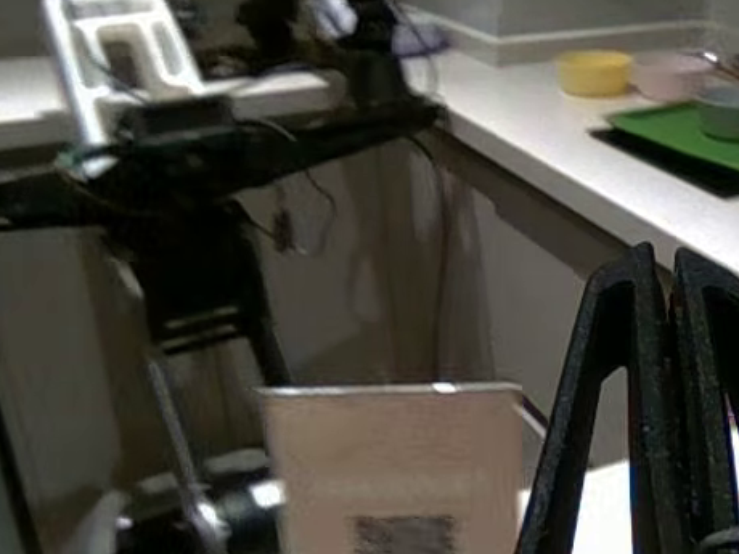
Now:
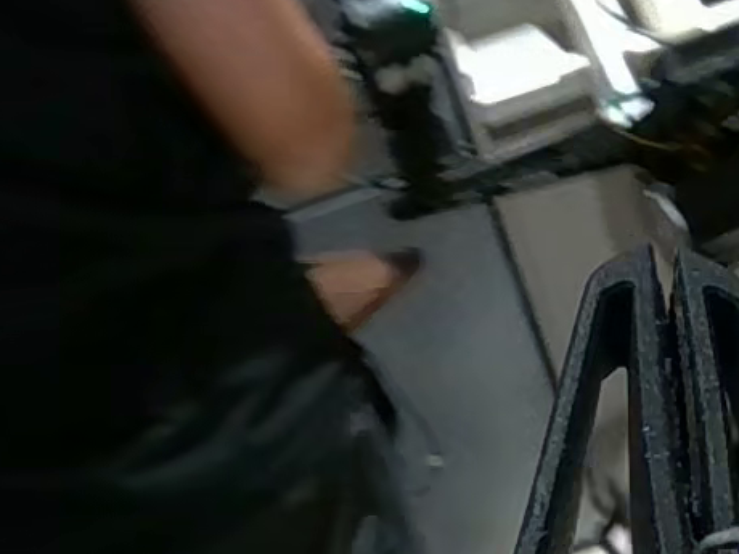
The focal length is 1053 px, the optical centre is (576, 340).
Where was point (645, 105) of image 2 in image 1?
[108, 163]
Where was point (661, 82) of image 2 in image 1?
[123, 142]
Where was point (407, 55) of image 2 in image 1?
out of view
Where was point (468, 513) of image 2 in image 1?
out of view
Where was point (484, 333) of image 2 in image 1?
out of view
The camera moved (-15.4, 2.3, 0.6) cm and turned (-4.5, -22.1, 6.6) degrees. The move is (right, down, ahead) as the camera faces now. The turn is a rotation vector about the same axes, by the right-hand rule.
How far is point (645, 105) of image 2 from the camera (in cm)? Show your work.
In image 1: (108, 163)
Lens distortion: small
Without the rotation = (108, 163) rotated by (4.5, 22.1, -6.6) degrees = (518, 125)
Disparity in x = 518 − 645 = -127 px
Pixels from centre = 518 − 576 = -58 px
Depth = (focal length × move right − pixels from centre × move ahead) / disparity = (1053 × (-15.4) − (-58) × 0.6) / (-127) = (-16216.2 − (-34.8)) / (-127) = -16181.4 / (-127) = 127.4 cm
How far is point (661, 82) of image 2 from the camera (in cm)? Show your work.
In image 1: (123, 142)
Lens distortion: small
Without the rotation = (123, 142) rotated by (4.5, 22.1, -6.6) degrees = (528, 103)
Disparity in x = 528 − 661 = -133 px
Pixels from centre = 528 − 576 = -48 px
Depth = (focal length × move right − pixels from centre × move ahead) / disparity = (1053 × (-15.4) − (-48) × 0.6) / (-133) = (-16216.2 − (-28.8)) / (-133) = -16187.4 / (-133) = 121.7 cm
